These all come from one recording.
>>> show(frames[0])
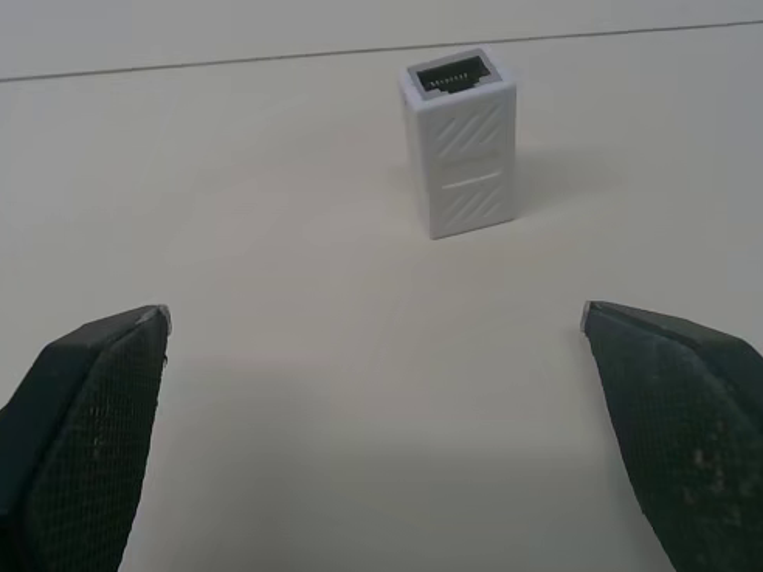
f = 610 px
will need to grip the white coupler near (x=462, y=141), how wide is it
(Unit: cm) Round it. 2 cm
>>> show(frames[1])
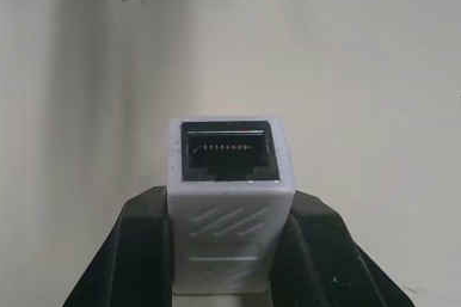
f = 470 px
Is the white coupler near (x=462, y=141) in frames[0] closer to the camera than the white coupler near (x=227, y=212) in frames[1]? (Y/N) N
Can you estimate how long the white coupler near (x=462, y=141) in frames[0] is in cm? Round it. 4 cm
